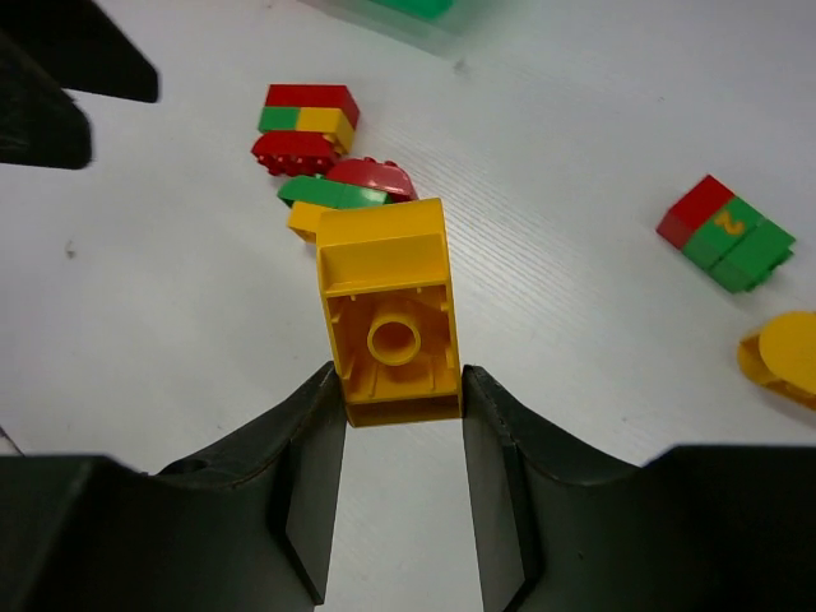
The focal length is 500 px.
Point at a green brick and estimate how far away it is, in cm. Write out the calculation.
Position in the image: (709, 245)
Edges: (708, 221), (734, 247)
Size in pixels = √((734 - 708)² + (247 - 221)²) = 37 px
True size ≈ 1.9 cm
Depth = focal length · true size / size in pixels = 500 · 1.9 / 37 = 25.7 cm
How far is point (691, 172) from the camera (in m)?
0.314
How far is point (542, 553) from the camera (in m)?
0.061
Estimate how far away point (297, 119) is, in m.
0.360
